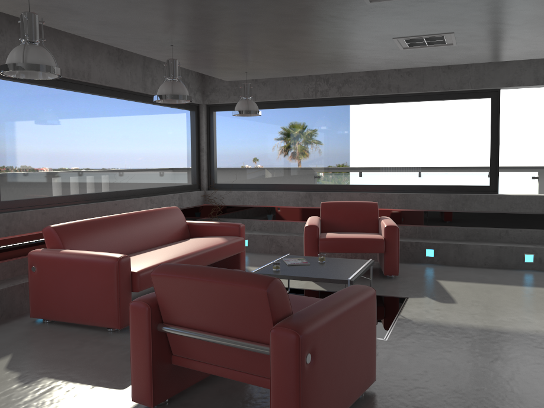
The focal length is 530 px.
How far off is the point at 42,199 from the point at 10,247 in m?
0.71

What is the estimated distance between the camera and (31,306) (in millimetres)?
4862

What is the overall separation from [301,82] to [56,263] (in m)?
5.01

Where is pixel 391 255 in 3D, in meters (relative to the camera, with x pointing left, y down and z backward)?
(-1.47, 0.64, -6.49)

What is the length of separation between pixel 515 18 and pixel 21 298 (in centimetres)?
517

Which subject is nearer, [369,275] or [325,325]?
[325,325]

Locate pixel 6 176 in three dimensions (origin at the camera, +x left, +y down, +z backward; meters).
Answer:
(2.78, -0.29, -5.49)

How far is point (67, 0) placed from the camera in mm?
3776

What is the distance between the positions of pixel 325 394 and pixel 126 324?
7.92 feet

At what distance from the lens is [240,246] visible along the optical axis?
6.55 meters

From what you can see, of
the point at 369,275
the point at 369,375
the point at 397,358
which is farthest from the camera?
the point at 369,275

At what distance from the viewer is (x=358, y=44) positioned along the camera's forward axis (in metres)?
5.28

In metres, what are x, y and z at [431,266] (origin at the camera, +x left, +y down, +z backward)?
(-2.20, 0.86, -7.27)

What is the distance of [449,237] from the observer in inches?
303

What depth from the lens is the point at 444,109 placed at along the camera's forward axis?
7.75 metres

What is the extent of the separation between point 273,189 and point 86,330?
466cm

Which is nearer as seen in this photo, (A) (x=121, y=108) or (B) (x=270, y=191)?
(A) (x=121, y=108)

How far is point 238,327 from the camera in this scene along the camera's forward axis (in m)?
2.80

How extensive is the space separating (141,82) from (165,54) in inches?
70.8

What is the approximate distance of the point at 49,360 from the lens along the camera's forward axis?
3946 millimetres

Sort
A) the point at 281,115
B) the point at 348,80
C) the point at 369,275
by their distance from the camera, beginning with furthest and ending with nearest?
the point at 281,115 > the point at 348,80 > the point at 369,275

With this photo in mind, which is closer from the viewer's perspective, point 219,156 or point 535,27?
point 535,27

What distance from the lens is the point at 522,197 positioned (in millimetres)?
7292
